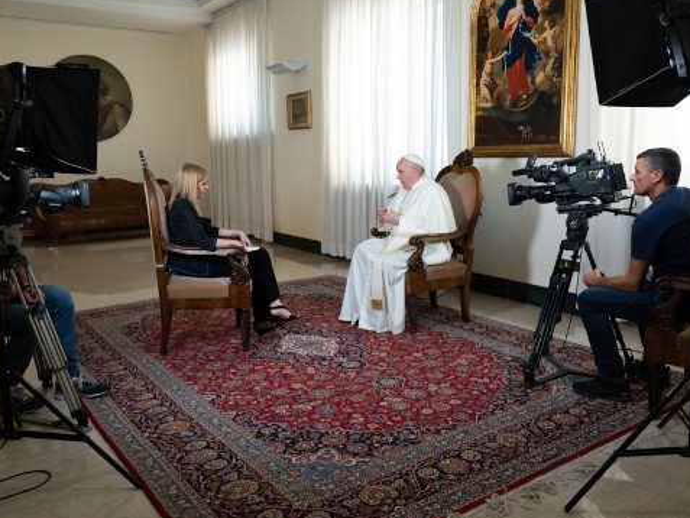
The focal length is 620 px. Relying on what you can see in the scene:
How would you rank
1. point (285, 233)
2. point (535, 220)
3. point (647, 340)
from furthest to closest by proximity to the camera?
point (285, 233), point (535, 220), point (647, 340)

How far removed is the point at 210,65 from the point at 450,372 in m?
6.84

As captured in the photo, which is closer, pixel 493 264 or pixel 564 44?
pixel 564 44

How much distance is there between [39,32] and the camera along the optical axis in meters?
8.43

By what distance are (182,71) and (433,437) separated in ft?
27.8

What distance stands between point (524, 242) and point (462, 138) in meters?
0.98

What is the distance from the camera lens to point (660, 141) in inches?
143

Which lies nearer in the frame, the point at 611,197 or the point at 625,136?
the point at 611,197

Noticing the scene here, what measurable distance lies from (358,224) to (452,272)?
209cm

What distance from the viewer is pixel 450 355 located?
3501 millimetres

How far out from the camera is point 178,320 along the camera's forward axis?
14.3 ft

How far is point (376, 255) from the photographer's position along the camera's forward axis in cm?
399

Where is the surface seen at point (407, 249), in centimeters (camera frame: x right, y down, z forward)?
(41, -6, 407)

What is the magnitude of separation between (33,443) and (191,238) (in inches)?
60.7

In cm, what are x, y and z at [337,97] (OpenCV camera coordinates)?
(-7, -163, 623)

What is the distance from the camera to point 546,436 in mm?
2515

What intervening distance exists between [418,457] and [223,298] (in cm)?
168

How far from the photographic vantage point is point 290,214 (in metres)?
7.45

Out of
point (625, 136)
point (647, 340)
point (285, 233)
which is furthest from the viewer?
point (285, 233)

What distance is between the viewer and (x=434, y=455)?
7.77ft

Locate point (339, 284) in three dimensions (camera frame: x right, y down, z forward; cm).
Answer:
(-5, 22, 541)

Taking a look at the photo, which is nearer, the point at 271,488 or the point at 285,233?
the point at 271,488

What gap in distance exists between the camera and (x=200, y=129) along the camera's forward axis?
9687 mm
